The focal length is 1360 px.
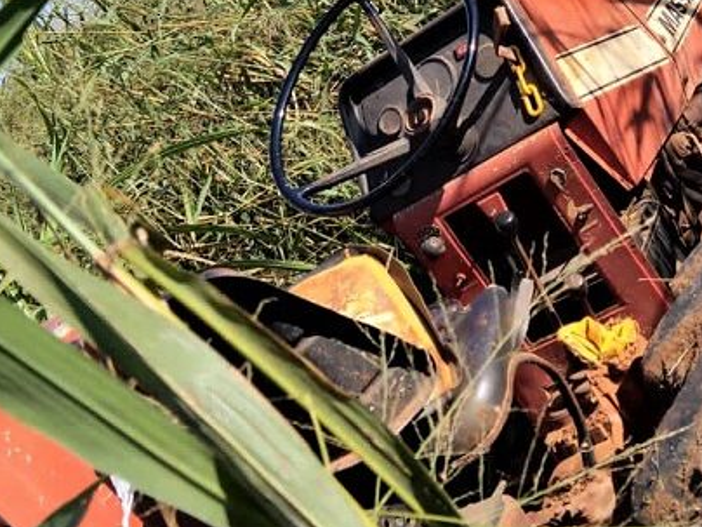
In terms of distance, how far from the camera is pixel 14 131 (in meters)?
5.92

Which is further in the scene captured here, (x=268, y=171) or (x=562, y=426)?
(x=268, y=171)

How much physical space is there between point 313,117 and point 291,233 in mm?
439

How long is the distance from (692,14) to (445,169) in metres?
1.18

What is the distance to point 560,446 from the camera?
2.17 m

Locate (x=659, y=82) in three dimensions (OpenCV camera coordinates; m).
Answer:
(0.74, -0.44, 3.23)

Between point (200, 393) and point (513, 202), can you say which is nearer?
point (200, 393)

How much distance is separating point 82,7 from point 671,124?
3.61m

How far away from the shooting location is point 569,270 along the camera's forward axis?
2.60 meters

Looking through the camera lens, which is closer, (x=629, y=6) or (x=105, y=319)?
(x=105, y=319)

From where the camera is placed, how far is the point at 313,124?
467cm

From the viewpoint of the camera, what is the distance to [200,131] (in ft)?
17.1

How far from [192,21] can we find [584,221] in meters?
3.02

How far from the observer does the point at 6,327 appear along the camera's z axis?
3.09 ft

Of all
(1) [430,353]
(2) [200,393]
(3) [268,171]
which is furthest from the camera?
(3) [268,171]

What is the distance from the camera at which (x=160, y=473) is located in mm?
943

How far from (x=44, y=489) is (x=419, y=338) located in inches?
25.7

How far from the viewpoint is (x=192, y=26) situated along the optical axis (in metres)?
5.34

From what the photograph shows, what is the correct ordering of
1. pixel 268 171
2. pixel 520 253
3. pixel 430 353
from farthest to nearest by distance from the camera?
pixel 268 171, pixel 520 253, pixel 430 353

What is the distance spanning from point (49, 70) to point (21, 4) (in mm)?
4632

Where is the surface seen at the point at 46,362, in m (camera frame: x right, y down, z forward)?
(-0.21, 0.07, 0.94)

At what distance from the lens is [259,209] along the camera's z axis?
4891 millimetres

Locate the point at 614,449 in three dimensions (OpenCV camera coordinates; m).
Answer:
(0.40, 0.28, 2.04)
